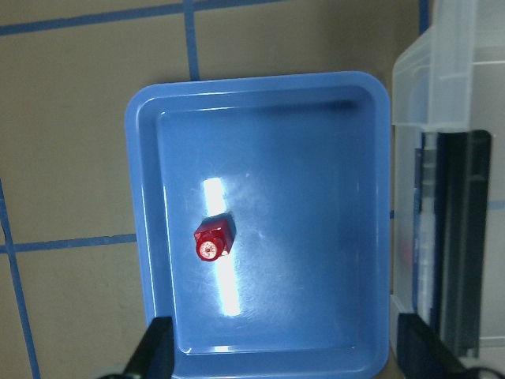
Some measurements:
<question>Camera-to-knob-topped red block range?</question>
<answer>roughly 14.1 inches</answer>
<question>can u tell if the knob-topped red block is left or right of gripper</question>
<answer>left</answer>
